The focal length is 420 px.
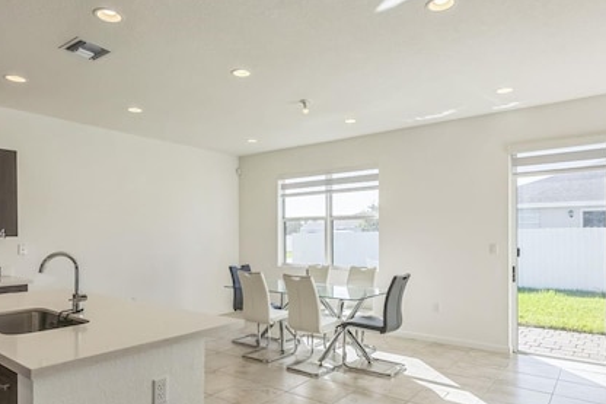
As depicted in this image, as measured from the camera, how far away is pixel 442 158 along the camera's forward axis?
5.28 m

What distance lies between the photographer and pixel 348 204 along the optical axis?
6.23 m

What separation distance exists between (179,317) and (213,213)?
15.7 feet

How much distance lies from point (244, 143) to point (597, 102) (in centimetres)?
427

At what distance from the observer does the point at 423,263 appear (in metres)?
5.33

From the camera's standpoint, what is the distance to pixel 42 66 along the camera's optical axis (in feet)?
10.8

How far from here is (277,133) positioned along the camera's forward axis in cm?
569

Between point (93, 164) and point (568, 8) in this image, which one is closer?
point (568, 8)

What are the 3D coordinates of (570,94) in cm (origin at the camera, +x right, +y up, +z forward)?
(259, 103, 430)

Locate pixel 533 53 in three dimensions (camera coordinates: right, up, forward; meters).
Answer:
(1.70, 1.08, 3.27)

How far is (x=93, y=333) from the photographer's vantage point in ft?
5.81

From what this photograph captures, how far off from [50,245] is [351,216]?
3918 mm

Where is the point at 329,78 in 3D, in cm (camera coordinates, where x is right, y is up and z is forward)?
(22, 104, 367)

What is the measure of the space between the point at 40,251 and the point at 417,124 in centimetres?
469

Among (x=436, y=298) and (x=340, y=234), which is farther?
(x=340, y=234)

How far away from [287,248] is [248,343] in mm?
2160

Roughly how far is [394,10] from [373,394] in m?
2.88

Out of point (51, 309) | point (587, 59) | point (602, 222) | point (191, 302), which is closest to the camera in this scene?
point (51, 309)

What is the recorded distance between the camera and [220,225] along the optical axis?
6936 millimetres

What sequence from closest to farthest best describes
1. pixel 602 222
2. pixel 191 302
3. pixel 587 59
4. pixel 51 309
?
pixel 51 309 < pixel 587 59 < pixel 602 222 < pixel 191 302

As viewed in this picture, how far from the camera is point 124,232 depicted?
542 cm

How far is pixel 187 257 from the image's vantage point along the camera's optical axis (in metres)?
6.28

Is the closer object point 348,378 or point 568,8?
point 568,8
